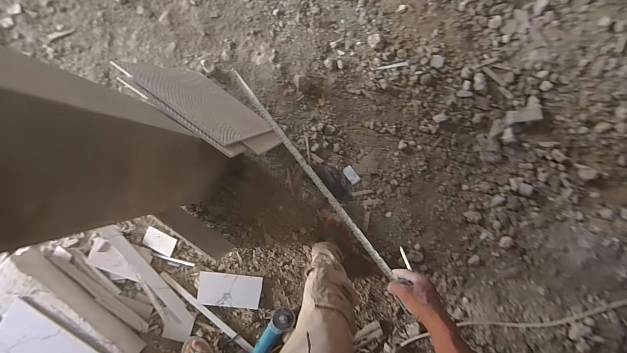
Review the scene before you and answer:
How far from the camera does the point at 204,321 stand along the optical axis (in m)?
1.194

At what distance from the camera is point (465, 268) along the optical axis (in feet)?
3.955

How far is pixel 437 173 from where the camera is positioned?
1.196 metres

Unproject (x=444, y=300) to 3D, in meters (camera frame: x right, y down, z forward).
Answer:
(0.545, 0.515, 1.196)

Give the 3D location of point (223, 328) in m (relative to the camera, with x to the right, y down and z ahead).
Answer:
(-0.373, 0.627, 1.189)

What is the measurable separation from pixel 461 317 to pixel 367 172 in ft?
2.403

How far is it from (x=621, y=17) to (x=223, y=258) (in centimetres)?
191.5

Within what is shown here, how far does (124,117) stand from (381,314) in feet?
3.802

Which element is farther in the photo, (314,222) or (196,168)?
(314,222)

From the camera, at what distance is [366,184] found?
118.2cm

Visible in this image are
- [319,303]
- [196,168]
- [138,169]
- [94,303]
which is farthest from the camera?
[94,303]

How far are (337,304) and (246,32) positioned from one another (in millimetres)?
1081

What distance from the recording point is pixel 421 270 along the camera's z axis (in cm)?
119.8

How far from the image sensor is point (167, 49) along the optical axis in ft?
3.853

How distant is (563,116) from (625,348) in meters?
1.002

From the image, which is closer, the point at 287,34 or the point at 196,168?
the point at 196,168

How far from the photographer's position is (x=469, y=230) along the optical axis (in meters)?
1.218

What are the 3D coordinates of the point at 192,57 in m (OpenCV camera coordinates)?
(-0.491, -0.483, 1.170)

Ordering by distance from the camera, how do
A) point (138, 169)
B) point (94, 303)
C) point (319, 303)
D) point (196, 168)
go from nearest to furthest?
point (138, 169)
point (319, 303)
point (196, 168)
point (94, 303)

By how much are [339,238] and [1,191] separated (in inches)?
38.74

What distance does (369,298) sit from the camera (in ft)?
3.933

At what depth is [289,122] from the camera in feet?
3.877
